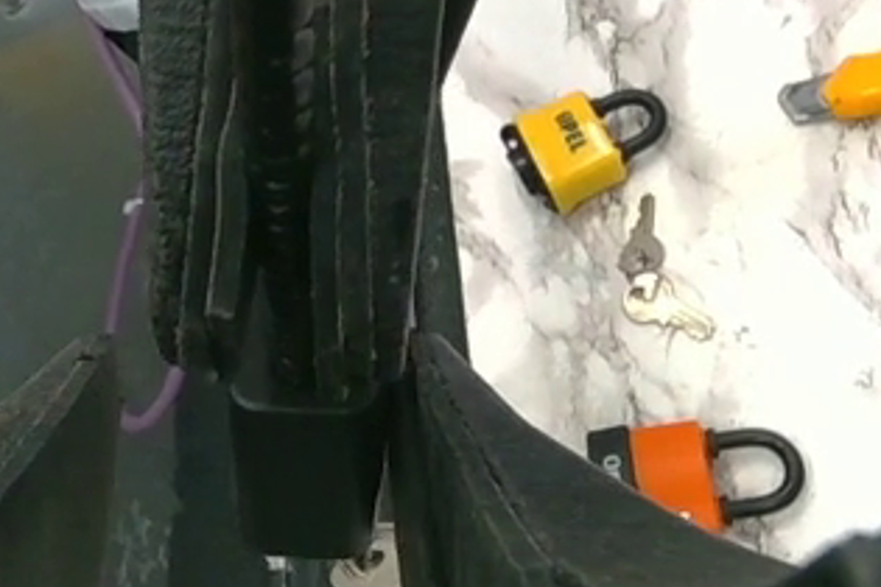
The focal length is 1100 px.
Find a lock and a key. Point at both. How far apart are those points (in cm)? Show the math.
Lock: at (563, 149), depth: about 48.2 cm
Key: at (650, 303), depth: about 45.3 cm
Gap across the image: about 7.2 cm
Depth gap = 48.2 - 45.3 = 2.9 cm
Distance = sqrt(gap across the image^2 + depth gap^2) = sqrt(7.2^2 + 2.9^2) = 7.8 cm
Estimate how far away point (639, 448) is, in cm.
40.2
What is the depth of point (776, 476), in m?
0.39
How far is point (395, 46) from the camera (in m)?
0.08
